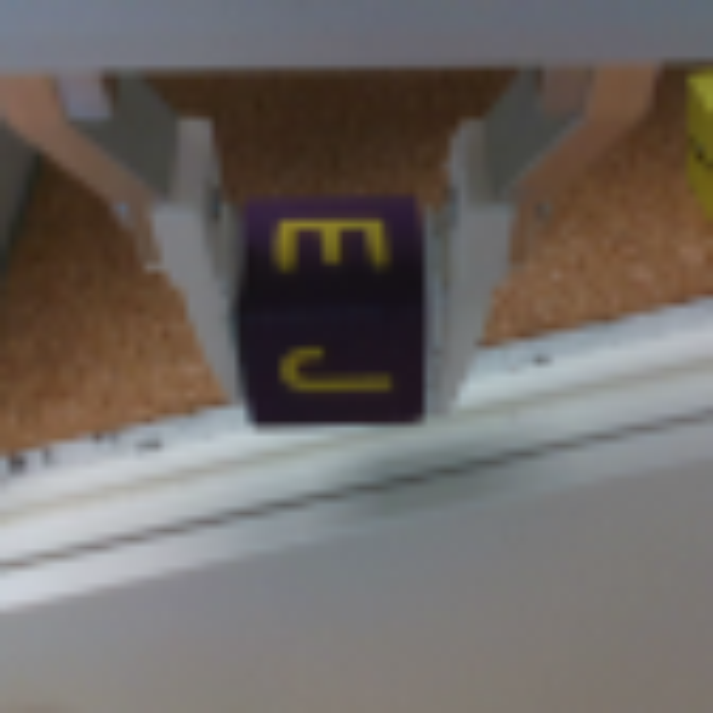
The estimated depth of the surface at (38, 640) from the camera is 9.9 inches.
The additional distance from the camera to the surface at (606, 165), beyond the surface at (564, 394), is 1.9 inches.
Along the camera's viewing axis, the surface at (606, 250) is 11.0 inches out.
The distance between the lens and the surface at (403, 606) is 10.0 inches.
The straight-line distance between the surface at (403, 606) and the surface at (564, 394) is 3.0 inches.
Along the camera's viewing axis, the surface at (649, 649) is 10.4 inches out.
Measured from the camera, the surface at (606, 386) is 10.2 inches away.
